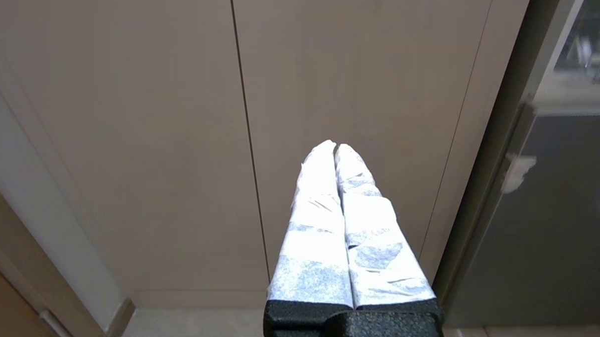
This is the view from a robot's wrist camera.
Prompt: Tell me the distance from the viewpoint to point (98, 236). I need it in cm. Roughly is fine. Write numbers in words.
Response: one hundred twenty-one centimetres

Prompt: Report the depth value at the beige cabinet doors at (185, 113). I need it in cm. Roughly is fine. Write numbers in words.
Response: eighty-nine centimetres

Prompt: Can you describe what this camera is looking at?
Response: The view faces tall, plain beige panels that look like cupboard doors, with a pale floor below. A gripper with two whitish, wrapped-looking fingers points up in the middle. On the right is a grey surface with something bright and hard to make out above it.

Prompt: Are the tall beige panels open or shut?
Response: They look shut.

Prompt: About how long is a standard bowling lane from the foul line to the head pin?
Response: About 18.3 metres (60 feet)

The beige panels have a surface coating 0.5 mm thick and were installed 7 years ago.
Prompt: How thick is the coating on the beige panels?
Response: 0.5 mm

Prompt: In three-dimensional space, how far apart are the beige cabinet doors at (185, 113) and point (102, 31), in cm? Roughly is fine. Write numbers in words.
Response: twenty-six centimetres

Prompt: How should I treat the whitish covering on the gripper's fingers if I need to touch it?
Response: Touch it lightly and avoid pulling at it, so it doesn't tear or come loose.

